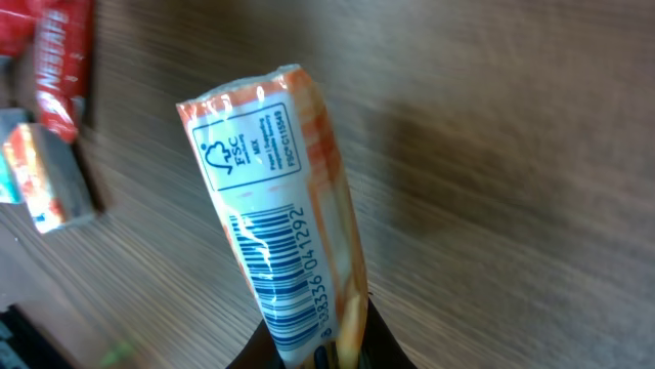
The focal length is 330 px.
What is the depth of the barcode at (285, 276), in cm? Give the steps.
Physical size: about 1.0 cm
Endpoints: (253, 285), (309, 270)
Apparent size = sqrt((309 - 253)^2 + (285 - 270)^2) = 58 px
Depth = focal length * physical size / apparent size = 330 * 1.0 / 58 = 5.7 cm
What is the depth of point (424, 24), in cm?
11.3
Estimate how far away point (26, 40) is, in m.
0.223
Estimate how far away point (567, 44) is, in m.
0.096
